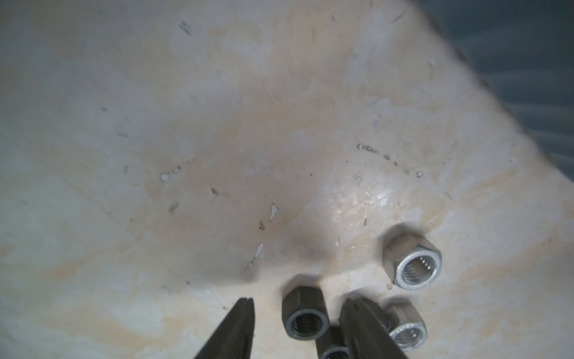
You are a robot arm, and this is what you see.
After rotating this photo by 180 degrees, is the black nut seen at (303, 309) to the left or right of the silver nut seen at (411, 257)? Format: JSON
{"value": "right"}
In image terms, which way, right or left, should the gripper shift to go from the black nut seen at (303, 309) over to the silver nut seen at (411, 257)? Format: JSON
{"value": "right"}
